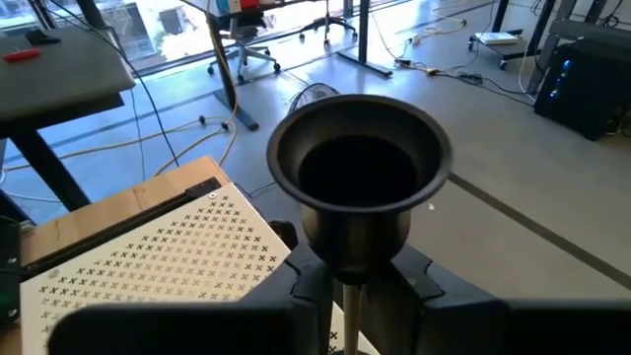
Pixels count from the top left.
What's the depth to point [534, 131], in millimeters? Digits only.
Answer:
2135
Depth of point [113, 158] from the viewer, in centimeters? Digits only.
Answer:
220.4
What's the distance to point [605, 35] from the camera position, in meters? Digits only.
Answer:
1.916
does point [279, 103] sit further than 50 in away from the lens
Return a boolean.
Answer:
true
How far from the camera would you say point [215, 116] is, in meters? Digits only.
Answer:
2.518
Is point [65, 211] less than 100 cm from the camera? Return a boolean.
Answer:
false
